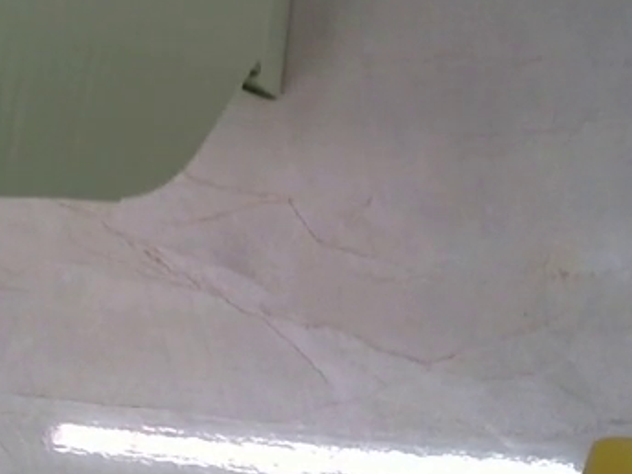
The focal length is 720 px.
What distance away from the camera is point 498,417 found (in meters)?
0.215

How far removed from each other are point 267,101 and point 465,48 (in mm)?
59

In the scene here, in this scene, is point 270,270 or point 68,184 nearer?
point 68,184

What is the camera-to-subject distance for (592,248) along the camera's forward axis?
206 millimetres

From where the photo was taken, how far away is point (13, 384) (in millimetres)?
246

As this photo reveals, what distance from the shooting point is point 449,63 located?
0.209 meters

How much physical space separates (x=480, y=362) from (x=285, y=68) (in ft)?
0.336

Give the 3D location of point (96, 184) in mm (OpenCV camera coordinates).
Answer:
(-48, -11, 152)

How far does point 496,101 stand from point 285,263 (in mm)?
76

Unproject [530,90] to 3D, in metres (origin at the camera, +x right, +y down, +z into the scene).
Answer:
(0.057, -0.040, 0.206)

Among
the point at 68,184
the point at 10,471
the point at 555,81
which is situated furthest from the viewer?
the point at 10,471

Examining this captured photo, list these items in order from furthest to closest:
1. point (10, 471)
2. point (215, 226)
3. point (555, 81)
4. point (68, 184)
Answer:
point (10, 471), point (215, 226), point (555, 81), point (68, 184)

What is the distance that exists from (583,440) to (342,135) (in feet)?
0.350

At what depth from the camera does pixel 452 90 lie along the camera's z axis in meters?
0.209

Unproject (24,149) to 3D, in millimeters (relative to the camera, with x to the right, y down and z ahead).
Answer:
(-58, -17, 137)

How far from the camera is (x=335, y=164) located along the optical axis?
218mm

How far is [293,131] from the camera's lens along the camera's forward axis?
0.219 metres

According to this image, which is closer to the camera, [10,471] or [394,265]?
[394,265]

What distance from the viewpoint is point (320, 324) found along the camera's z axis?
0.223 meters

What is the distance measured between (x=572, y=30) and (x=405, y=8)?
0.044m

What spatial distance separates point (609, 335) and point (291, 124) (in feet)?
0.344

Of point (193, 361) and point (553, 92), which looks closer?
point (553, 92)

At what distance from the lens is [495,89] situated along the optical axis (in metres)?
0.207
